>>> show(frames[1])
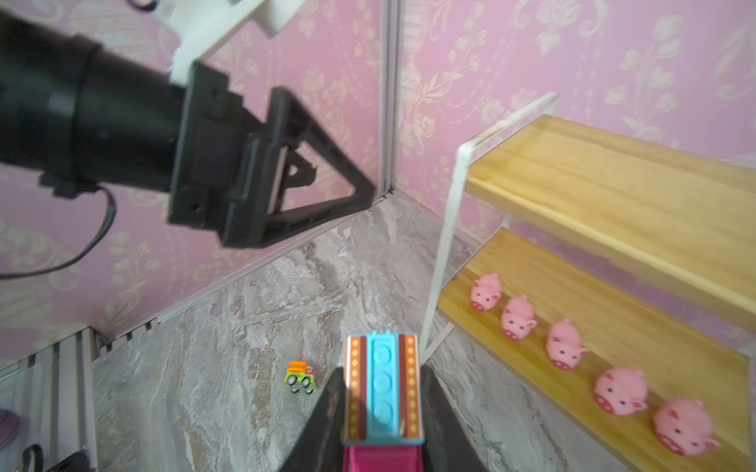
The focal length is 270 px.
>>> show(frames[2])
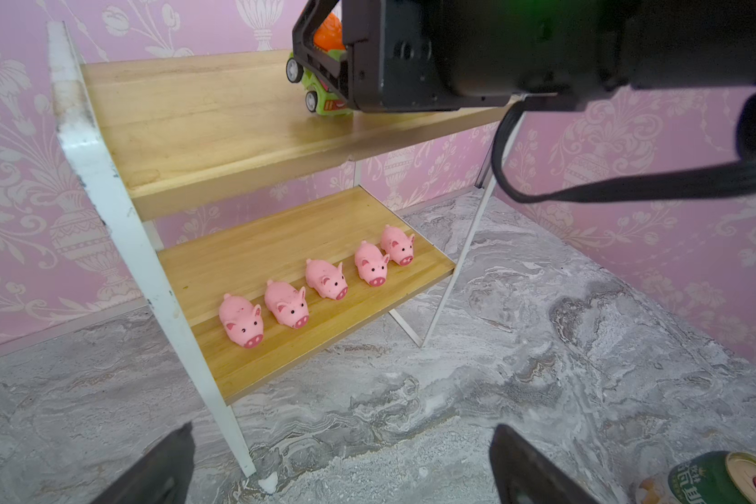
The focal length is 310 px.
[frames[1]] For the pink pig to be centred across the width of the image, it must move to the left.
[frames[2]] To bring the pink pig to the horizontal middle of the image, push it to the right.
